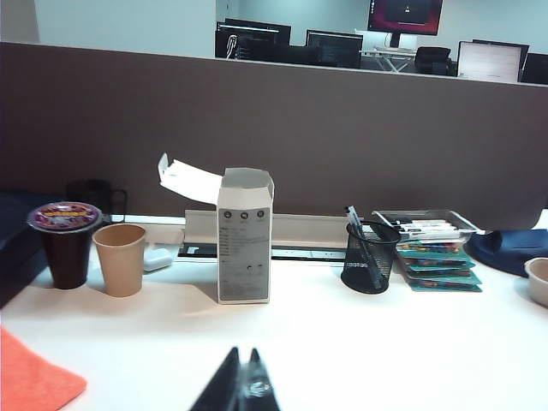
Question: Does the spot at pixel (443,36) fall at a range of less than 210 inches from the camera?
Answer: yes

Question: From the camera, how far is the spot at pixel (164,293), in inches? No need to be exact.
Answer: 24 inches

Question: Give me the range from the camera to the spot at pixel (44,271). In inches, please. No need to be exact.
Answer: 25 inches

